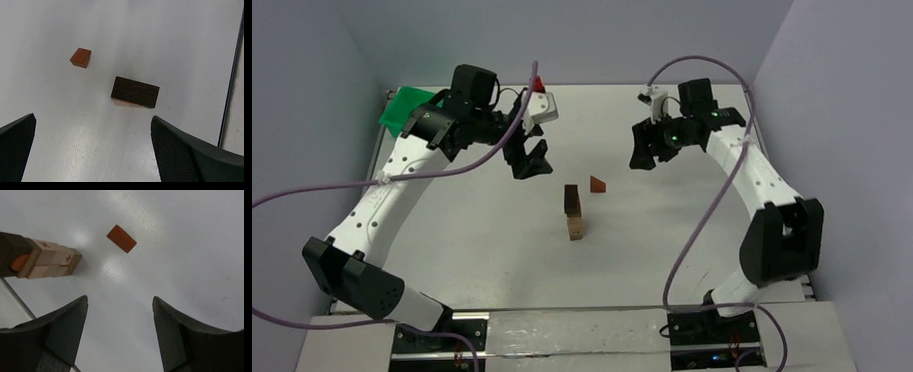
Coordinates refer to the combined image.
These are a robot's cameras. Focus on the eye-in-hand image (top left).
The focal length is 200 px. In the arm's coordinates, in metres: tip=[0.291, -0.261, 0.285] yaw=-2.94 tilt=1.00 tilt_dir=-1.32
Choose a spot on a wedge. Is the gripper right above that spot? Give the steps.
Wedge: at (80, 58)
Where the gripper would land: (108, 118)
Offset right in the image ≈ -0.056 m
Offset up in the image ≈ 0.124 m
Image right, in the arm's axes = (cos(yaw), sin(yaw)) = (cos(-2.94), sin(-2.94)) = (-0.980, -0.200)
Image up, in the arm's axes = (-sin(yaw), cos(yaw)) = (0.200, -0.980)
Move = offset right × image right + offset up × image up = -0.056 × (-0.980, -0.200) + 0.124 × (0.200, -0.980) = (0.080, -0.110) m
New position = tip + move = (0.291, -0.261) + (0.080, -0.110) = (0.371, -0.371) m
Length of the move = √(0.080² + (-0.110)²) = 0.136 m
Lined up (within 0.02 m)? 0.136 ≥ 0.02, so no
